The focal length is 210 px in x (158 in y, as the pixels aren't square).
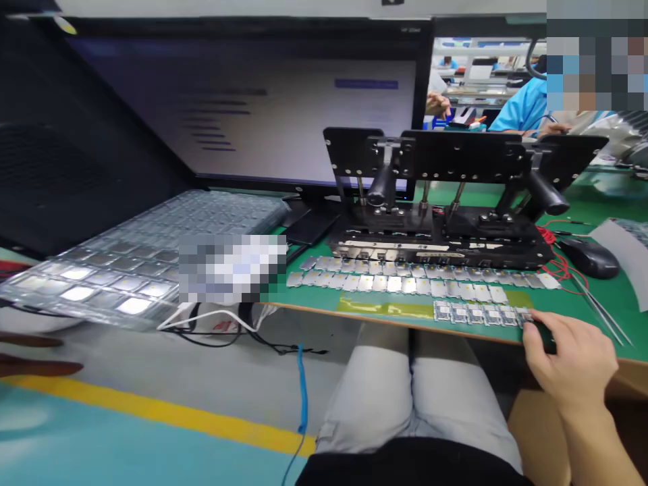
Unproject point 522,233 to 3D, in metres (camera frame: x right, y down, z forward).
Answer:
(0.297, -0.018, 0.248)

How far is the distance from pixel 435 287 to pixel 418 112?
1.073ft

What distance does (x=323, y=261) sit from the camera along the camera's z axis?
38.6 cm

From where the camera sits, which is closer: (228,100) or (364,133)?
(364,133)

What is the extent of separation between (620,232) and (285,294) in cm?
61.8

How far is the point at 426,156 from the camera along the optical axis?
0.247 m

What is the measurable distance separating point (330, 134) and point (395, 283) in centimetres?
28.3

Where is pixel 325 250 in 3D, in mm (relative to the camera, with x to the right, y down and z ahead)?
(4, 18, 404)

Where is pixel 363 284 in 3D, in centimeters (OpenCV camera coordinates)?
(6.0, 8.6, 32.7)

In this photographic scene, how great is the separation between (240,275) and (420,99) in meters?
0.432

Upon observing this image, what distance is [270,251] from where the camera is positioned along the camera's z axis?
434mm

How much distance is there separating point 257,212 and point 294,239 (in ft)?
0.386

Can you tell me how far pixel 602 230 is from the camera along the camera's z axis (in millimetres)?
250

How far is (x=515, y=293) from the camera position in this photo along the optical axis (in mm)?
245

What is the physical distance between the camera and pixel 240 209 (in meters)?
0.504

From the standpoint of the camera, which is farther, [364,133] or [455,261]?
[455,261]

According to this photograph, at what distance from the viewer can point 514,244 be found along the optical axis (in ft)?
0.835

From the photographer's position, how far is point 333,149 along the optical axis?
288 millimetres

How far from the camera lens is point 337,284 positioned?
341 mm

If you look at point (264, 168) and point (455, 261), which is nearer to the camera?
point (455, 261)

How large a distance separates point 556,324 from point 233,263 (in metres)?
0.468
